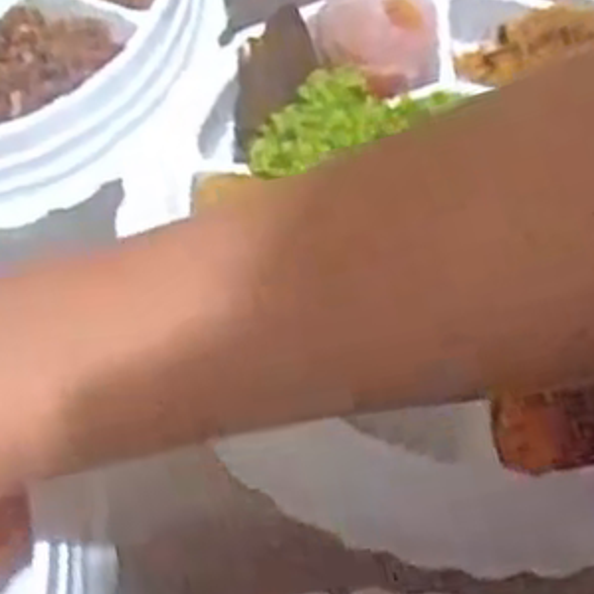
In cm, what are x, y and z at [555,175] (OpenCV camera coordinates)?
(5.7, -2.7, 29.4)

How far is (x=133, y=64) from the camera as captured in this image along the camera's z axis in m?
0.464

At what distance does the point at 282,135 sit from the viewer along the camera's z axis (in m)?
0.427

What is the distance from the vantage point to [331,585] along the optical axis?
38.8 centimetres

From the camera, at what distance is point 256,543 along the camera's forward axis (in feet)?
1.263

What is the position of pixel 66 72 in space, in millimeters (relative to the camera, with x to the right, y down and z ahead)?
(-83, -80, 461)

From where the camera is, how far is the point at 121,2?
0.476 meters

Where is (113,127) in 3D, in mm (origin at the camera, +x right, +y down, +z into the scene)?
(-66, -61, 463)

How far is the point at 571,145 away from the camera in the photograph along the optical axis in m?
0.294

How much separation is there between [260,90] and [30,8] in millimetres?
89

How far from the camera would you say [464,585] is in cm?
39.1

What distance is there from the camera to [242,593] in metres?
0.382

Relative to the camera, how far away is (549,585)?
1.302 ft
